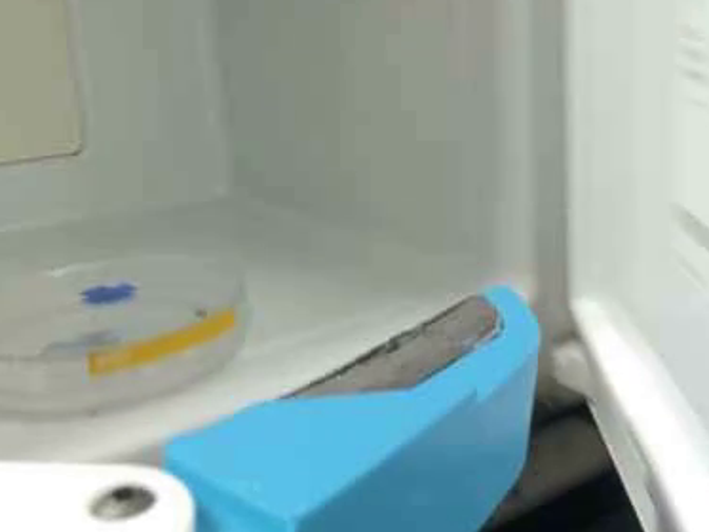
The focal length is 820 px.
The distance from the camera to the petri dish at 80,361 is 0.25 meters.
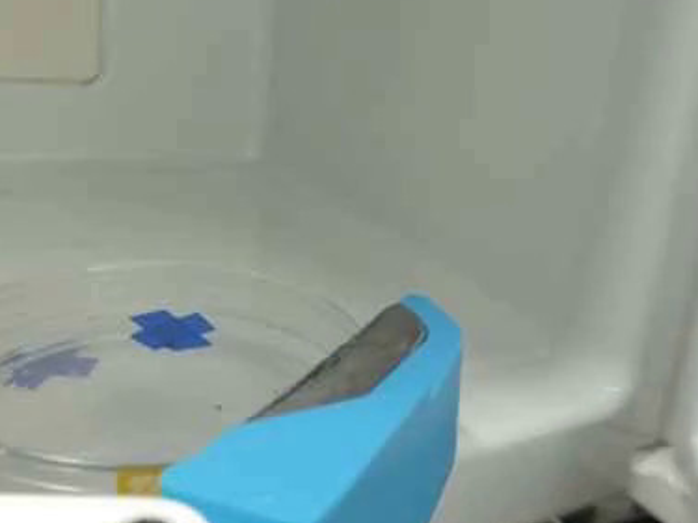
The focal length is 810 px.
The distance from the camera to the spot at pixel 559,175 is 0.25 meters.
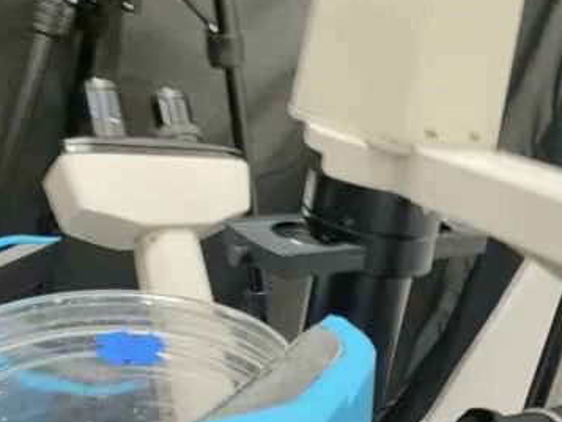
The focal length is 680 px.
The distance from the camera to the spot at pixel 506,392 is 1.14 meters.
